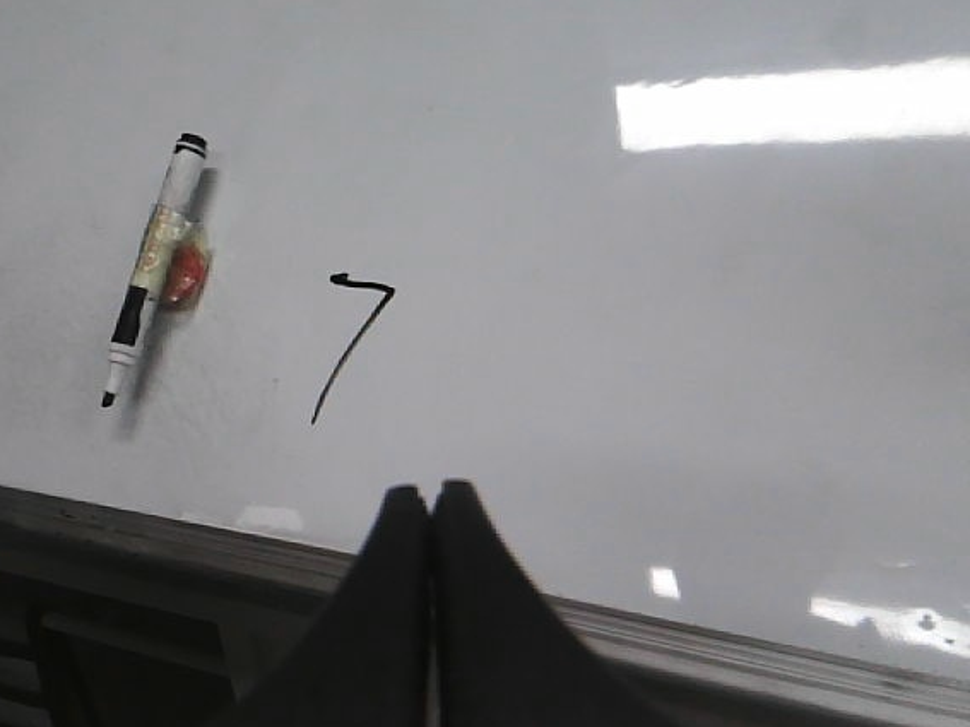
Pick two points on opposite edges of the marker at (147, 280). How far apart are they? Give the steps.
Actual size ≈ 13.5 cm
Endpoints: (103, 406), (198, 136)
Size in the image = √((198 − 103)² + (406 − 136)²) = 286 px
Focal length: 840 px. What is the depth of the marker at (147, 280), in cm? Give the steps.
Depth = focal length × actual size / size in the image = 840 × 13.5 / 286 = 39.7 cm
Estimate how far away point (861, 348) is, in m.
0.294
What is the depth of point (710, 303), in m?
0.316
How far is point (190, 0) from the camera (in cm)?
46.4
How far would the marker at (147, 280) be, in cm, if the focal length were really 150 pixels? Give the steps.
Depth = focal length × actual size / size in the image = 150 × 13.5 / 286 = 7.1 cm
